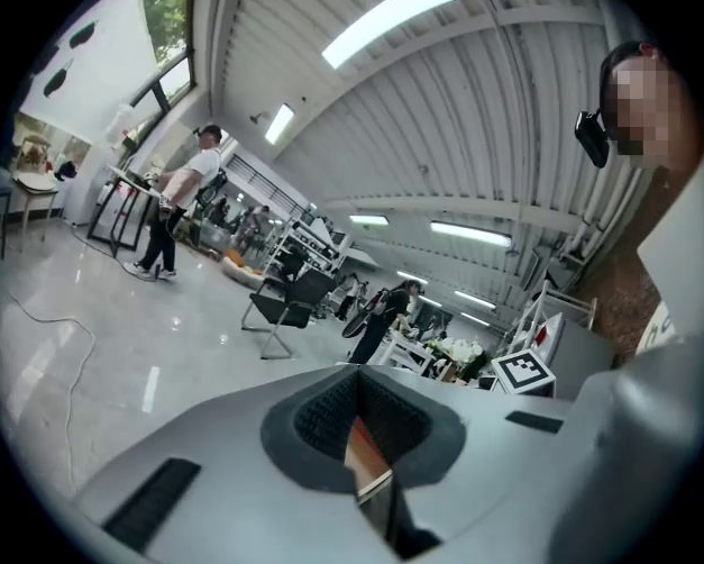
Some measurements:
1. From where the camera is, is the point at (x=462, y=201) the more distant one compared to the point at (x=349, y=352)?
no
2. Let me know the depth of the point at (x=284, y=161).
about 3.47 meters
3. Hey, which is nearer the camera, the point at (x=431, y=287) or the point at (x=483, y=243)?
the point at (x=483, y=243)
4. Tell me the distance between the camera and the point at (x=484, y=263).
about 3.15 meters
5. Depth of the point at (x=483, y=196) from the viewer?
about 1.80 meters
